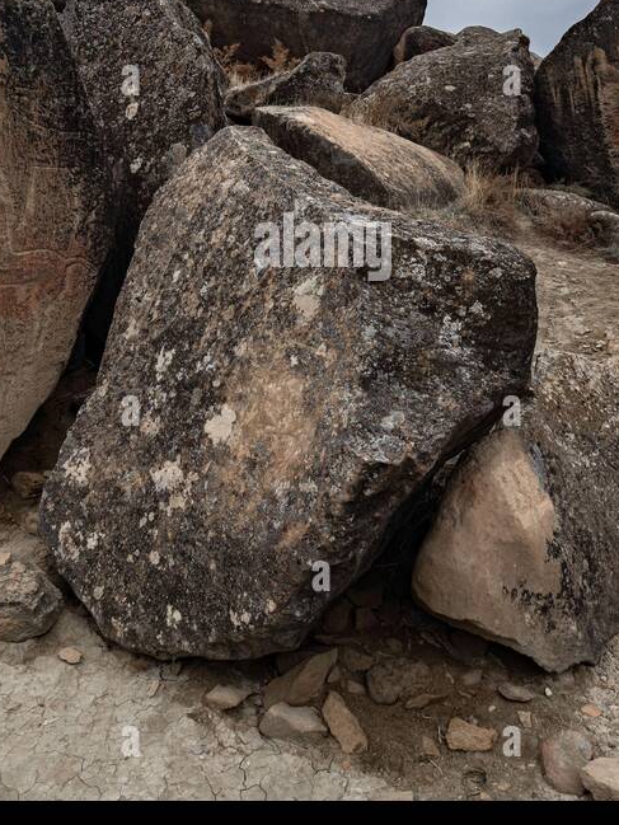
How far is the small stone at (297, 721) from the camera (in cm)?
287.9
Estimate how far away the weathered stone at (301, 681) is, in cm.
302.3
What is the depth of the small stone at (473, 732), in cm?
284.8
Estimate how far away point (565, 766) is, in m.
2.774
